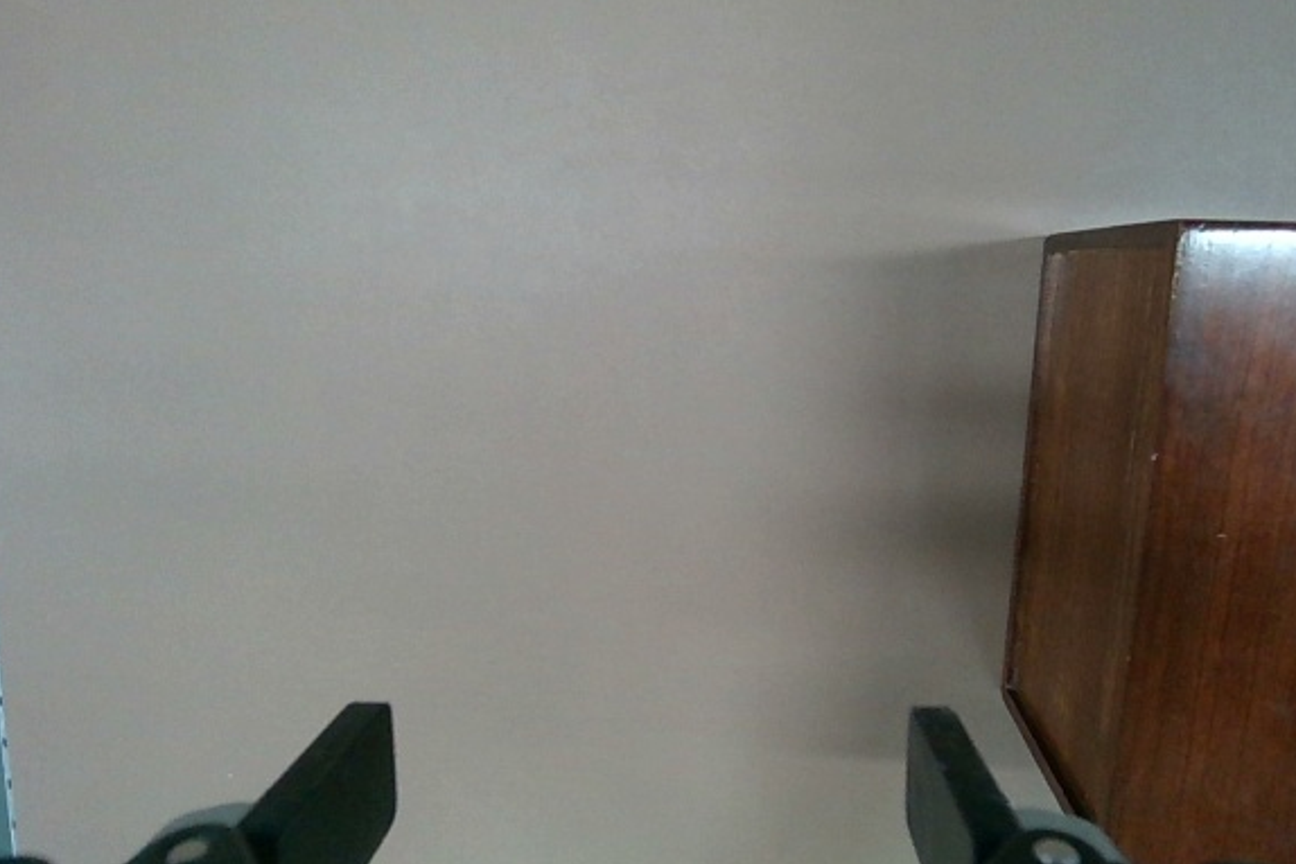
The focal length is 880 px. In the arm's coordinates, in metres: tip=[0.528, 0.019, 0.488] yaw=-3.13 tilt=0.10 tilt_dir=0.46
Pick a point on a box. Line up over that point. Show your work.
Box: pixel (1227, 616)
Going straight down, the gripper lands at: (748, 419)
Offset right in the image ≈ 0.246 m
Offset up in the image ≈ -0.076 m
Image right, in the arm's axes = (cos(yaw), sin(yaw)) = (cos(-3.13), sin(-3.13)) = (-1.000, -0.012)
Image up, in the arm's axes = (-sin(yaw), cos(yaw)) = (0.012, -1.000)
Move = offset right * image right + offset up * image up = 0.246 * (-1.000, -0.012) + (-0.076) * (0.012, -1.000) = (-0.247, 0.073) m
Goal = tip + move = (0.528, 0.019) + (-0.247, 0.073) = (0.281, 0.092) m
Length of the move = sqrt((-0.247)^2 + 0.073^2) = 0.258 m
Lined up to begin with (within 0.02 m)? 0.258 >= 0.02, so no
